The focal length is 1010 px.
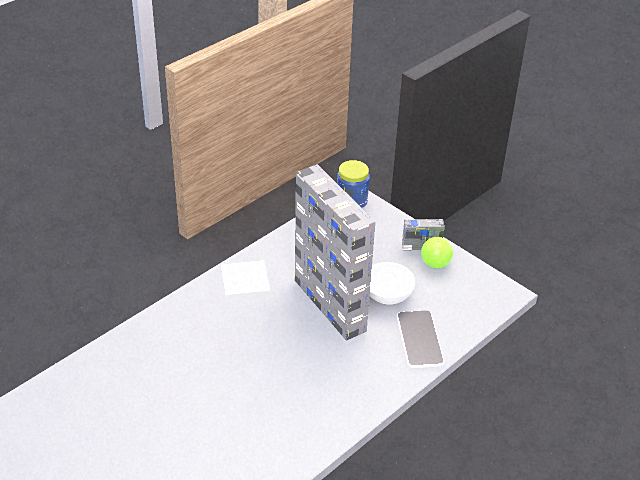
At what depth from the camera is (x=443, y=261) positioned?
2.275 meters

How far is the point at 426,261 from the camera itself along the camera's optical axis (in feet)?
7.509

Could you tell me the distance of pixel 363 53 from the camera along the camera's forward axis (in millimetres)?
4693

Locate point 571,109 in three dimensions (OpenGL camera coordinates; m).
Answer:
(1.087, 0.564, -4.385)

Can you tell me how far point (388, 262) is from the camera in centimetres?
225.5

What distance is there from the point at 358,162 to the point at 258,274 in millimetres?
385

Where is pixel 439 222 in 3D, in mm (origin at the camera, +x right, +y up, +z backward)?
(274, 40, -2324)

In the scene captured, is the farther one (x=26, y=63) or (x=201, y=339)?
(x=26, y=63)

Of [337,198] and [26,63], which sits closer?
[337,198]

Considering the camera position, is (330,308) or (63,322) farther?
(63,322)

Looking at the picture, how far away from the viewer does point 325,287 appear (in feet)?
7.004

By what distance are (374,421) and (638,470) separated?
132.4cm

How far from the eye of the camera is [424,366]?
2.080 meters

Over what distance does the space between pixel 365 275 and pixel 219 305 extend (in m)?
0.359

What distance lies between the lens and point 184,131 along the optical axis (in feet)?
11.099

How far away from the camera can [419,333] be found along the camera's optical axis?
2145 mm

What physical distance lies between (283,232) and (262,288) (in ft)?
0.650
